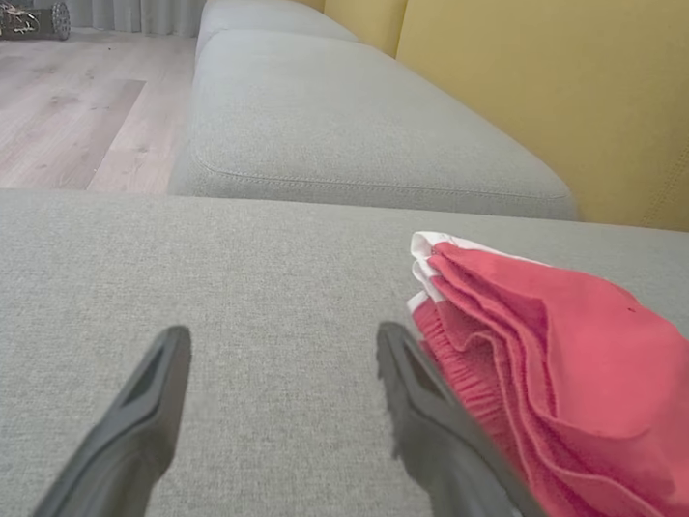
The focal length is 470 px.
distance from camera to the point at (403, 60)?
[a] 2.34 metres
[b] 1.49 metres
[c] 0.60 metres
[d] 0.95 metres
b
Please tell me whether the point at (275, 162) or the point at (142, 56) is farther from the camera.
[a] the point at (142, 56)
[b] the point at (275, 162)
a
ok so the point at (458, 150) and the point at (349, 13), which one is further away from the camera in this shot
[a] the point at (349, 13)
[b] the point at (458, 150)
a
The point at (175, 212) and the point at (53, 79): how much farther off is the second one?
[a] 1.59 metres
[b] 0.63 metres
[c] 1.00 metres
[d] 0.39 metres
a
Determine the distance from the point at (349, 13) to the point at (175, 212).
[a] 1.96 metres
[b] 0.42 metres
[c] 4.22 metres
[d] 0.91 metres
a
